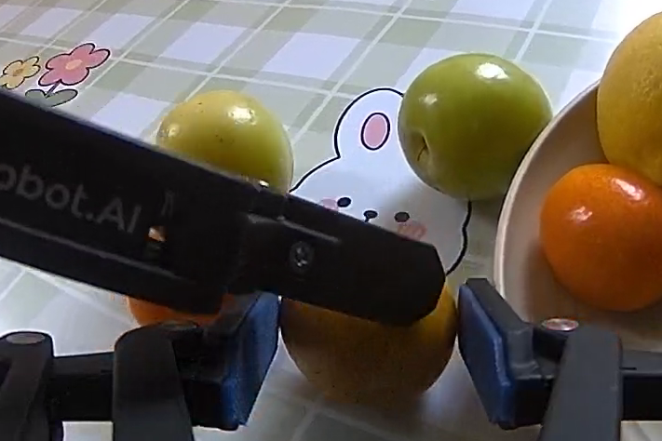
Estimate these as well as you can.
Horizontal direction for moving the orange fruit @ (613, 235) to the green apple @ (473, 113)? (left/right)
Left
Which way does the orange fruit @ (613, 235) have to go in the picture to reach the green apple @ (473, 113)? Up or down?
Up
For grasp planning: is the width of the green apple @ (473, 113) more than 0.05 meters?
No
